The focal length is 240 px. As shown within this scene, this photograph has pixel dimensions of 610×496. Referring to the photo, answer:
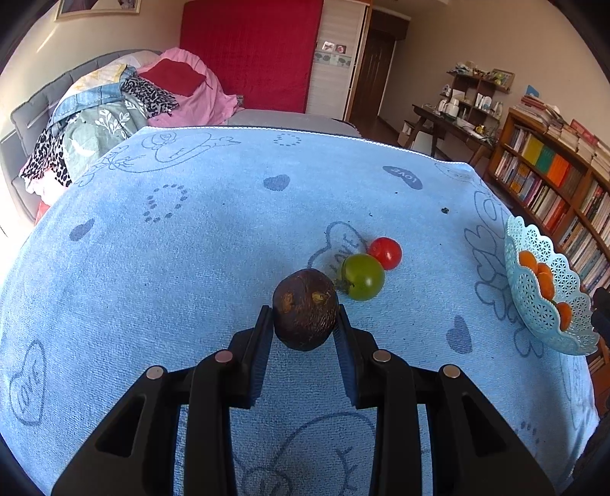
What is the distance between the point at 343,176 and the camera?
0.304m

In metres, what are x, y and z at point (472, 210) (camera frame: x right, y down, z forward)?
(0.275, -0.067, 0.304)

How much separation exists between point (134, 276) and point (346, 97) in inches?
136.17

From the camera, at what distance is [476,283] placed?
0.658ft

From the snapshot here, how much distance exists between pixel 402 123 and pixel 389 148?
3.870 meters

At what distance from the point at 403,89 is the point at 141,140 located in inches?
179.99

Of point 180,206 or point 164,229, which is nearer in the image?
point 164,229

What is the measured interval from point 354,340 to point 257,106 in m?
3.060

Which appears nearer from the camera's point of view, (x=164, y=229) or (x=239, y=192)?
(x=164, y=229)

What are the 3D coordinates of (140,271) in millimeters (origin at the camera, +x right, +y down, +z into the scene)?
(-127, 16, 152)

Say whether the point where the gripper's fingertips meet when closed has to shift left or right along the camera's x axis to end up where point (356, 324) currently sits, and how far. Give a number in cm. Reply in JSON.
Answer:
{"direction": "right", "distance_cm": 3.8}

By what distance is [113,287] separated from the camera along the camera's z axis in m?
0.137

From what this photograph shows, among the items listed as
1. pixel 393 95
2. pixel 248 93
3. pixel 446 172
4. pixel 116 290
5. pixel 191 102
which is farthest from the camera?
pixel 393 95

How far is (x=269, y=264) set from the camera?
0.600 feet

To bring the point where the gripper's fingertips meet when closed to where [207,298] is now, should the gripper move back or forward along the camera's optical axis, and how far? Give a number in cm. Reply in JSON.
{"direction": "forward", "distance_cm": 2.1}

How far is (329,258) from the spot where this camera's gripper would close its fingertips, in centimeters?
7.7

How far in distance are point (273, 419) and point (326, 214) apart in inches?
7.58

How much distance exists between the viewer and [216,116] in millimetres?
1423

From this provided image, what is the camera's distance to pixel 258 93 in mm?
2356

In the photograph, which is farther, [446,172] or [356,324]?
[446,172]

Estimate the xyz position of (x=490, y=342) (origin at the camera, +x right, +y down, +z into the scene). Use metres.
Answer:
(0.172, 0.083, 0.152)

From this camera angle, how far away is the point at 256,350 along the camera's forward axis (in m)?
0.080

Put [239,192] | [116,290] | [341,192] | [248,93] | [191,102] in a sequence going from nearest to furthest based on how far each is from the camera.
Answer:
[116,290]
[239,192]
[341,192]
[191,102]
[248,93]

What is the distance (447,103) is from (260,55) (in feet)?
7.046

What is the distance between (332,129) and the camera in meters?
1.633

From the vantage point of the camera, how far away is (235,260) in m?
0.180

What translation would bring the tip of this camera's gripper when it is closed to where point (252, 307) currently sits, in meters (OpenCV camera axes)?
(-0.034, 0.003, 0.024)
